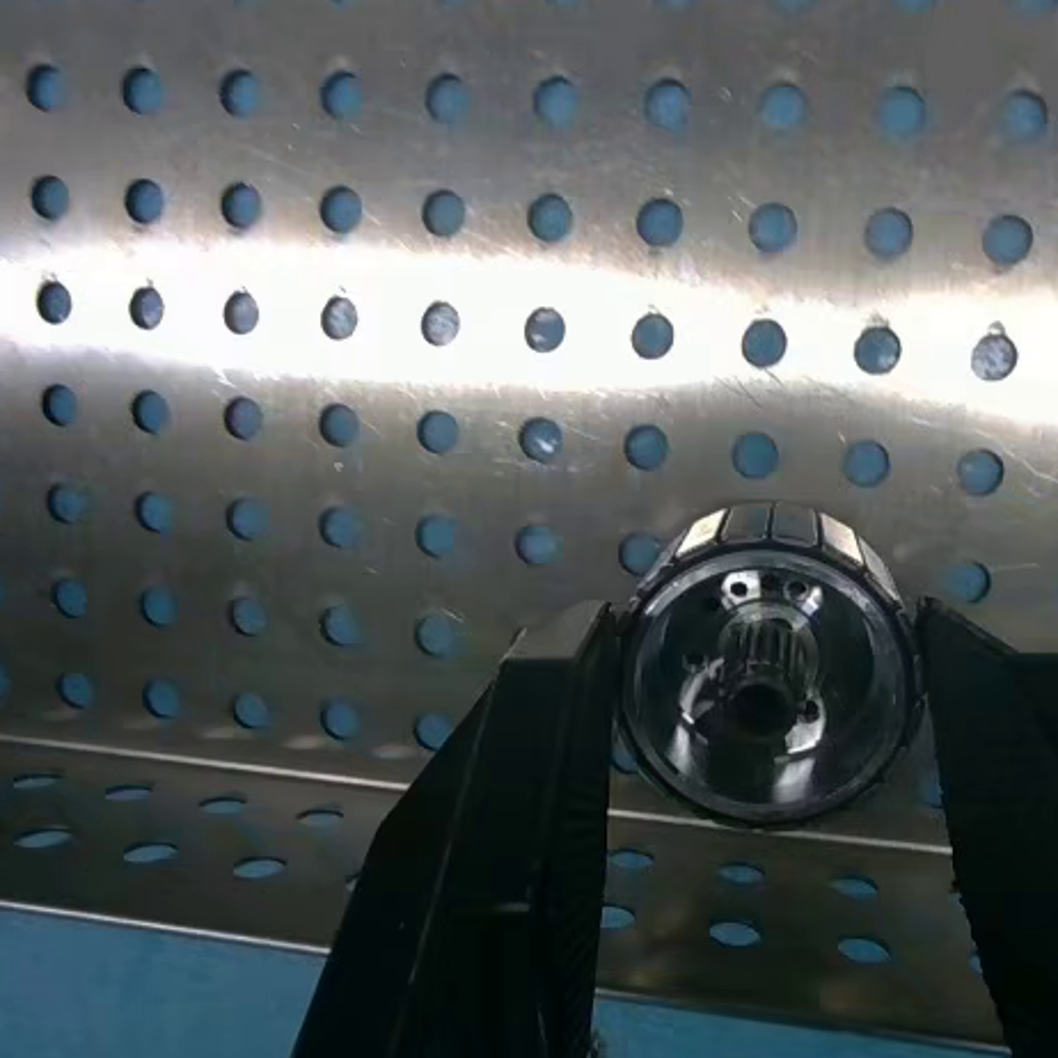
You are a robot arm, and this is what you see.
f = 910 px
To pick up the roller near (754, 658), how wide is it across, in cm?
3.2 centimeters
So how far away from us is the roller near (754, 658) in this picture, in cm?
9.8 centimeters
